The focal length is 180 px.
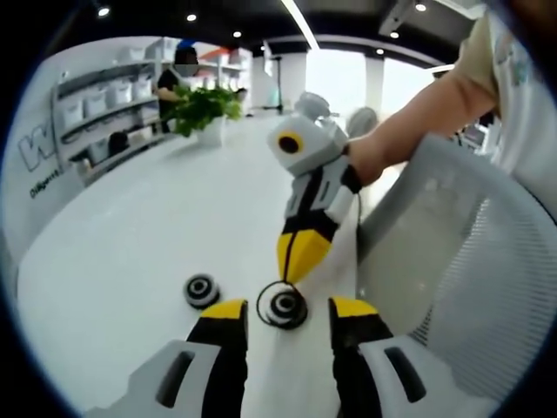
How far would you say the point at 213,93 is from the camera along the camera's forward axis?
2.006 feet

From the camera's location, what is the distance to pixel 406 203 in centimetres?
21.3

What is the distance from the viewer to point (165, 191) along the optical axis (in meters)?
0.413

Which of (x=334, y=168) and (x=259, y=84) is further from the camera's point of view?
(x=259, y=84)

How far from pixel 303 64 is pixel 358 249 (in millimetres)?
5488

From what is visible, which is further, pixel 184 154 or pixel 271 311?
pixel 184 154

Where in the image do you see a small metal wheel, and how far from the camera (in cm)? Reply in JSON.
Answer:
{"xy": [286, 305], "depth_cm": 16.5}

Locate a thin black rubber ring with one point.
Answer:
(263,300)

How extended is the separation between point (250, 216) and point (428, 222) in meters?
0.276

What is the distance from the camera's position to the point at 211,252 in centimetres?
24.7

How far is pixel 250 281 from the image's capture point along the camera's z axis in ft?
0.689

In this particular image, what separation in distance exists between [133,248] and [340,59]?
560.6cm

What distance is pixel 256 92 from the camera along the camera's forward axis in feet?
13.953

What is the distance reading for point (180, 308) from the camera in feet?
0.561

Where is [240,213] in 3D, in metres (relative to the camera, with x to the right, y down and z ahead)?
(-0.079, -0.001, 0.324)

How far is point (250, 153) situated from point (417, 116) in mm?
540

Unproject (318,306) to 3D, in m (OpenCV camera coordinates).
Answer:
(0.036, 0.100, 0.182)

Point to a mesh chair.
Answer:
[452,262]

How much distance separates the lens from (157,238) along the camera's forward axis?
267 millimetres
